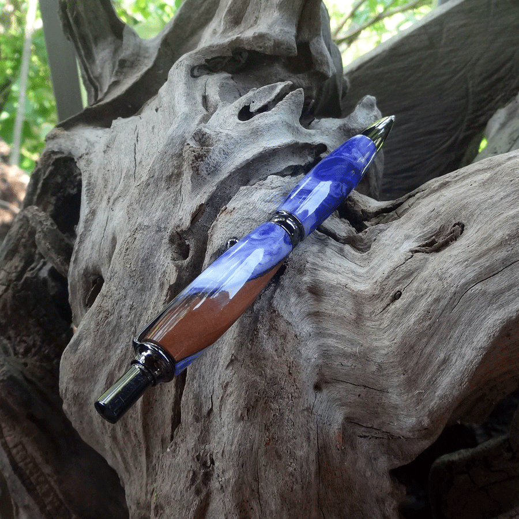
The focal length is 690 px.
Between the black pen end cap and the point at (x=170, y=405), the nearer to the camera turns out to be the black pen end cap.
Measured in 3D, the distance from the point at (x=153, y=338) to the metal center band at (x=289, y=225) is 6 cm.
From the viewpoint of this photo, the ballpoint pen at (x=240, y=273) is 22 cm away.
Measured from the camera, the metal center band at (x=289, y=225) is 23 cm away.
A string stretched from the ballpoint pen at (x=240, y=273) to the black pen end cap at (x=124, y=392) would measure 5 cm.
